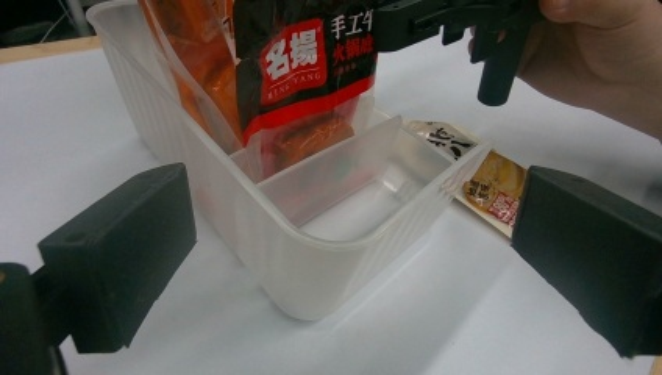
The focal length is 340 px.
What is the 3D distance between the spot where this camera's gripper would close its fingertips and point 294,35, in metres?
0.071

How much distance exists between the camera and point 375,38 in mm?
181

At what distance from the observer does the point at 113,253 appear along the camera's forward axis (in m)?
0.060

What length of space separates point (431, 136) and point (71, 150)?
28.8cm

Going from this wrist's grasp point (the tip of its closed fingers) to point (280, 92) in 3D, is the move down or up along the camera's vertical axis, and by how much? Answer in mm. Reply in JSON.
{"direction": "up", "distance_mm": 39}

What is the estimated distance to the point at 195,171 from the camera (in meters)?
0.175

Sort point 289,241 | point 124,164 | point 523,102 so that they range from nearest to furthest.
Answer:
point 289,241
point 124,164
point 523,102

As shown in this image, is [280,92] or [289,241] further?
[280,92]

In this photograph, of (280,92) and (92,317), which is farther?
(280,92)

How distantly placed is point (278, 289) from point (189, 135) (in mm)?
85

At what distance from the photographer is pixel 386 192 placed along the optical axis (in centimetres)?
26.3

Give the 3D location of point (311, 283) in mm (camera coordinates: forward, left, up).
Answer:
(141, 8, -40)

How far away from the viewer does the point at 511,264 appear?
0.233 m

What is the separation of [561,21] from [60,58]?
0.422m

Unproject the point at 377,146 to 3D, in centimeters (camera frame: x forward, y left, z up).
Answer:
(23.1, -3.1, 2.8)

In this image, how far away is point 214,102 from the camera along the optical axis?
17.4 centimetres

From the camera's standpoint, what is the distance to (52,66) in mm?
323

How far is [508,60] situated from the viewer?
241mm

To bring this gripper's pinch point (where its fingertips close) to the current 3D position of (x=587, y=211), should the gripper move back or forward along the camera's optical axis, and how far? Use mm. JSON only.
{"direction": "back", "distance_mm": 39}

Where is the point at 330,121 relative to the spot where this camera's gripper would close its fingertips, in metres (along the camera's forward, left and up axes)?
(0.084, 0.005, 0.033)

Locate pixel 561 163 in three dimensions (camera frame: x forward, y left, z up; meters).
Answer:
(0.326, -0.223, 0.024)

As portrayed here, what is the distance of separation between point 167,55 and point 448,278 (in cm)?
20.4

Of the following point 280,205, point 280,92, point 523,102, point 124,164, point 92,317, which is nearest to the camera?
point 92,317

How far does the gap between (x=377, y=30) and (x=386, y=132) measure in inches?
2.70

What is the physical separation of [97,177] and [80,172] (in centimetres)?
1.3

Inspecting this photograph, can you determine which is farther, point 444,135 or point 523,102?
point 523,102

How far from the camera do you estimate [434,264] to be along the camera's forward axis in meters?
0.225
